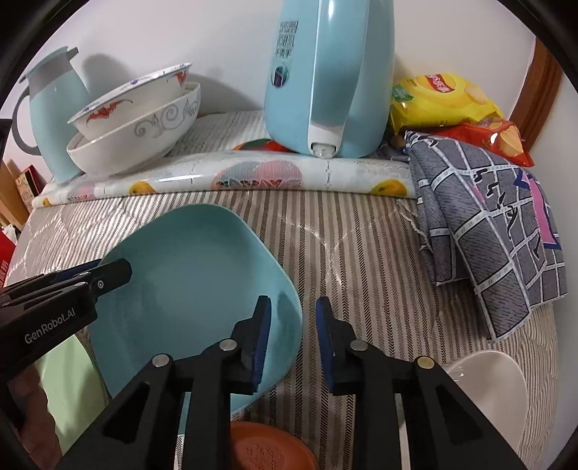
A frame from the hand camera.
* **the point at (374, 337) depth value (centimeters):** 14
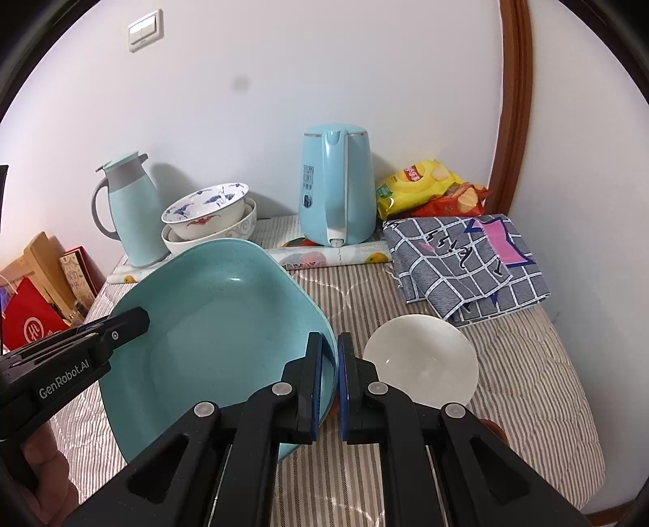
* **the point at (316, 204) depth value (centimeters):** 40
